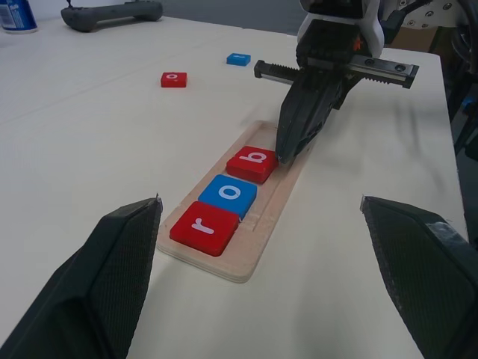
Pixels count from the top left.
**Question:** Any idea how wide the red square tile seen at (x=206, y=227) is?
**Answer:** Maybe 0.032m.

